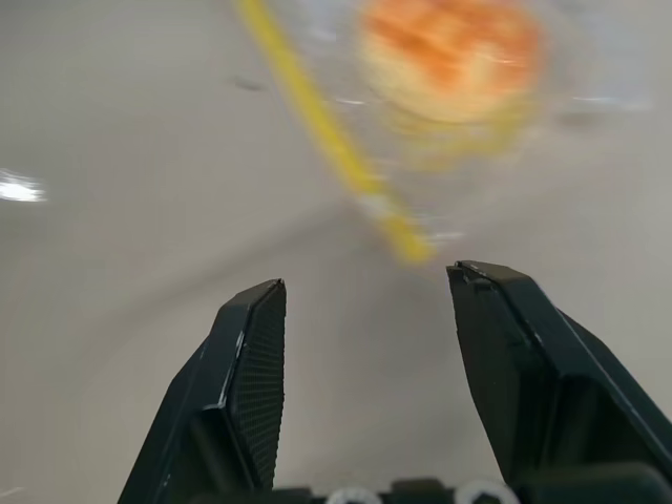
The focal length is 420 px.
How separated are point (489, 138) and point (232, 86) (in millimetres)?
119

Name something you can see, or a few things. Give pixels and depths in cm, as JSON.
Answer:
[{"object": "snack", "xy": [452, 58], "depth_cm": 20.3}]

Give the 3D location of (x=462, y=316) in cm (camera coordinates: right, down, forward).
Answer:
(2.8, 1.4, 8.9)

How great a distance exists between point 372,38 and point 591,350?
0.187 meters

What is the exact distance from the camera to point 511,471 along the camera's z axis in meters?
0.068

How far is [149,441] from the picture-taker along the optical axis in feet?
0.188

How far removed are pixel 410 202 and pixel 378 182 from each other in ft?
0.051

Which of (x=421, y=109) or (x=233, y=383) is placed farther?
(x=421, y=109)

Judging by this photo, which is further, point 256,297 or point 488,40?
point 488,40

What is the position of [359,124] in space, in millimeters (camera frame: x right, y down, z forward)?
(12, -57, 184)

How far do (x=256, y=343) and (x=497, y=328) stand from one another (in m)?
0.041

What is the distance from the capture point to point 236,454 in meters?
0.062

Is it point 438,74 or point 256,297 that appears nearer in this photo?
point 256,297

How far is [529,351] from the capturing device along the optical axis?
63mm

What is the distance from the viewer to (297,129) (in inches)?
7.06

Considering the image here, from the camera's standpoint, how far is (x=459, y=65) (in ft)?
0.662

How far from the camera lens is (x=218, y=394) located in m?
0.060

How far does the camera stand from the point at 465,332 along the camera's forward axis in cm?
8.7
